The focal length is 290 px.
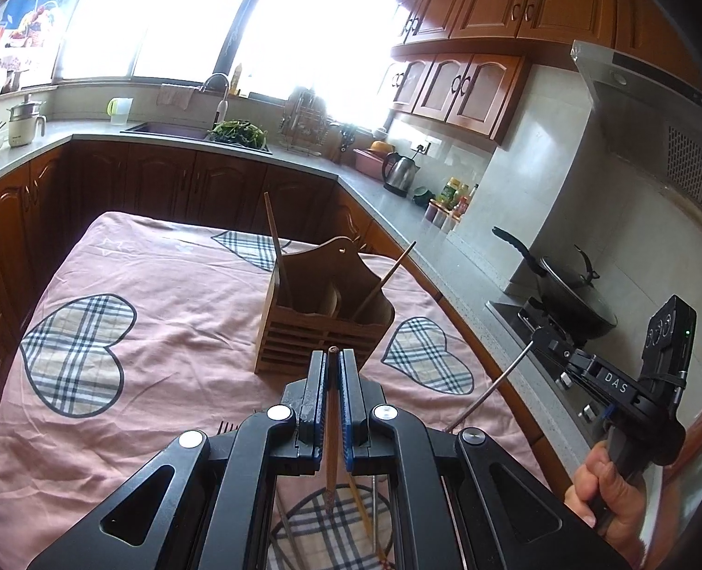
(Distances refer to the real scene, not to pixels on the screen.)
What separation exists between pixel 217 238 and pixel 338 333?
15.48 inches

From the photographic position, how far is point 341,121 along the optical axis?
166.6 centimetres

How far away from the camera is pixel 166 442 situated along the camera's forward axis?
0.697 ft

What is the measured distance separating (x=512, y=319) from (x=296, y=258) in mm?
624

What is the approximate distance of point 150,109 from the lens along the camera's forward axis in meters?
1.175

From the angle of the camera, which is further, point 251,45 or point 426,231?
point 251,45

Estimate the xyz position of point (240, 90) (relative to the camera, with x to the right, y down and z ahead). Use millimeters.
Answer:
(-663, -1216, 1385)

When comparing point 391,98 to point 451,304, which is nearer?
point 451,304

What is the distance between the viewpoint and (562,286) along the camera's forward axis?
583 mm

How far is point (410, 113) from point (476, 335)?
1.260m

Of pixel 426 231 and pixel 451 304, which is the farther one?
pixel 426 231

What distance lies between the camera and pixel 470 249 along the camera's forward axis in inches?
40.88

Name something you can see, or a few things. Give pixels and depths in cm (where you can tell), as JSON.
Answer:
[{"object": "utensil holder", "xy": [321, 322], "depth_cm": 31.6}, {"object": "chopstick", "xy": [330, 426]}]

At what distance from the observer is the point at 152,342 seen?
0.299 metres

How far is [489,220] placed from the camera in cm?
96.4

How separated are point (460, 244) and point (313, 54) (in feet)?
5.421

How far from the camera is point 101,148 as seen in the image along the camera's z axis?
82.4 cm

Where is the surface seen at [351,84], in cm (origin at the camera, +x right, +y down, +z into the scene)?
(3.0, -146.8, 173.3)
